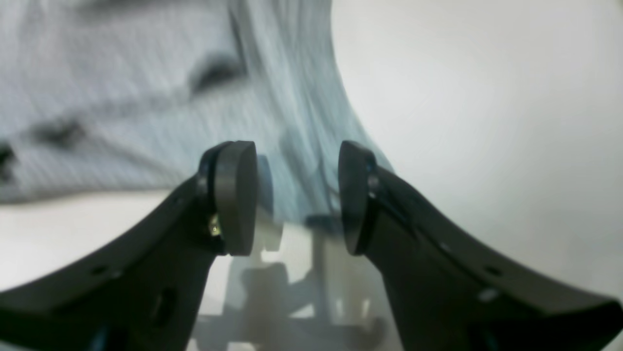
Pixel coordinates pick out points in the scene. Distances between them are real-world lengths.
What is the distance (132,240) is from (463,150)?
155 millimetres

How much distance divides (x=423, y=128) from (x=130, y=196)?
0.547 ft

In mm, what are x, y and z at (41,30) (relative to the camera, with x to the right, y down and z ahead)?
(-158, -85, 153)

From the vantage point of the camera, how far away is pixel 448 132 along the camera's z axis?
0.487ft

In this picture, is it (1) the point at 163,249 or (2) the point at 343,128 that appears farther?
(2) the point at 343,128

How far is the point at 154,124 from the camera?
0.489 feet

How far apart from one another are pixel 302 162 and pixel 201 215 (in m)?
0.072

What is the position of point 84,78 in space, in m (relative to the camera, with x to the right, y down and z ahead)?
(-0.130, -0.056, 0.151)

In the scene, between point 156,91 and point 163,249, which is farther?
point 156,91

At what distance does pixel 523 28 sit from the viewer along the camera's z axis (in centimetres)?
15.1

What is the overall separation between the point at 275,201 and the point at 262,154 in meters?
0.027

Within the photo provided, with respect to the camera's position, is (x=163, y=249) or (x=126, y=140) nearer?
(x=163, y=249)

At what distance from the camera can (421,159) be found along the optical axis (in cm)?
14.8

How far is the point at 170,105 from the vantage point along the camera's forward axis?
0.151 metres

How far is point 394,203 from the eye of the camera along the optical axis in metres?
0.076

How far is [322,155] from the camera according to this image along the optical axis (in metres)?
0.145

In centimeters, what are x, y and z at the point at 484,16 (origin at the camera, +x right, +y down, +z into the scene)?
(9.9, -9.2, 15.2)

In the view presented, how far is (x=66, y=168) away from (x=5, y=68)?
7.1cm

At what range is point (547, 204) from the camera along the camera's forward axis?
0.475 ft

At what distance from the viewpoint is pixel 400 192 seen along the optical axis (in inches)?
3.13

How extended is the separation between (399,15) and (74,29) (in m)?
0.189
